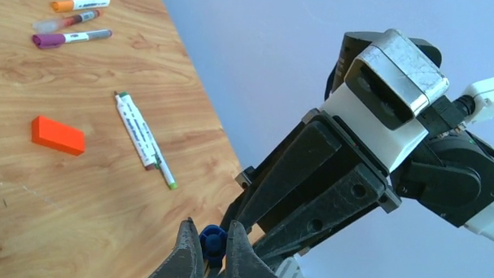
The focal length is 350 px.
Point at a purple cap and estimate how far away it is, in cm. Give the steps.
Pixel: (47, 41)
Edges: (33, 41), (64, 40)
Size in pixels = sqrt((64 - 33)^2 + (41 - 40)^2) = 31 px
Real size ≈ 3.5 cm
Distance = focal length * real size / size in pixels = 350 * 3.5 / 31 = 39.5 cm
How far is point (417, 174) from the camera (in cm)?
26.3
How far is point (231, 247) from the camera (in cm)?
11.1
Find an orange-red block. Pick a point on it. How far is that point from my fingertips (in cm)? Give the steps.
Where the fingertips would meet: pixel (216, 229), depth ≈ 14.9 cm
Orange-red block: pixel (54, 135), depth ≈ 34.2 cm
Forward = object depth - fingertip depth = 34.2 - 14.9 = 19.3 cm
Right of the fingertips ≈ -16.0 cm
Down from the fingertips ≈ -6.9 cm
Straight-line distance = sqrt(forward^2 + right^2 + down^2) = sqrt(19.3^2 + (-16.0)^2 + (-6.9)^2) = 26.0 cm
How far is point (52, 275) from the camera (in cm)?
30.0
